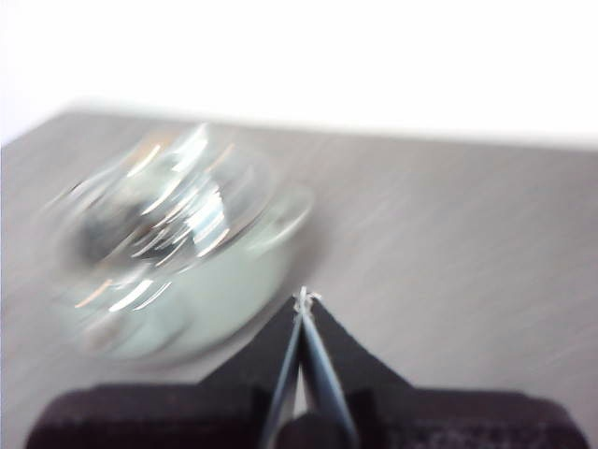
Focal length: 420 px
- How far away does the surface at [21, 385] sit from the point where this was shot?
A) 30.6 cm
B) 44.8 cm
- B) 44.8 cm
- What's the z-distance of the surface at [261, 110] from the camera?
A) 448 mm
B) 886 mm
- B) 886 mm
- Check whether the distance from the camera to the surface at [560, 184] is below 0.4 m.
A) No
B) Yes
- A) No
